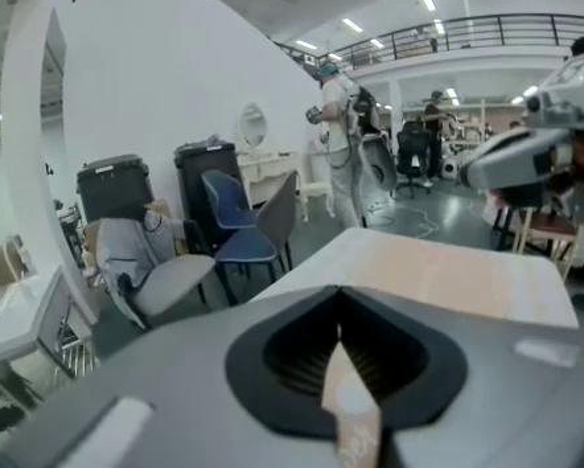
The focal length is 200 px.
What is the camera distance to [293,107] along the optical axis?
310.7 centimetres

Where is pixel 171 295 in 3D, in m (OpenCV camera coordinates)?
(-0.528, 0.281, 0.847)

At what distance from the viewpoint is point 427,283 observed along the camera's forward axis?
38.4 cm

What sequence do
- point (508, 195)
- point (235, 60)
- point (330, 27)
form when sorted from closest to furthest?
point (508, 195) → point (235, 60) → point (330, 27)

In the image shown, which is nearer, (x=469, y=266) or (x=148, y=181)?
(x=469, y=266)

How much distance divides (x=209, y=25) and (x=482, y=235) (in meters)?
4.130

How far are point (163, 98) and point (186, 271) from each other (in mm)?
2056

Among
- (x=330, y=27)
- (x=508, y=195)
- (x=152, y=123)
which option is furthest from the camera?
(x=330, y=27)

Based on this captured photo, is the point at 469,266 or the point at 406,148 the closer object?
the point at 469,266

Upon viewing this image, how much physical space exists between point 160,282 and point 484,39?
6.376 m

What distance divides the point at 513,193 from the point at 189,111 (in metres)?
2.793

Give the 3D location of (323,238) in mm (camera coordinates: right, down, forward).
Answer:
(325, 54, 2115)

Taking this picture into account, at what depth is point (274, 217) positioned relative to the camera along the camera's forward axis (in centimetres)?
95.2

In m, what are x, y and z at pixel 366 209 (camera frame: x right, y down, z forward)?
(1.033, -0.321, 2.625)

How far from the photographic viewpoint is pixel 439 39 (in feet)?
7.894

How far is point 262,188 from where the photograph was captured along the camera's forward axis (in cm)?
295.6

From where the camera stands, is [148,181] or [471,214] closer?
[148,181]

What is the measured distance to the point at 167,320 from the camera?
1.327 metres

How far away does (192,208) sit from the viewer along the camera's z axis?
5.935ft

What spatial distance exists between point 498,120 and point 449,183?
9.280 feet

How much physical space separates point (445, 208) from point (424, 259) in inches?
95.58

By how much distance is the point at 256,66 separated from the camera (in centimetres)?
238.2

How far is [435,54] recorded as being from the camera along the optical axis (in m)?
2.505
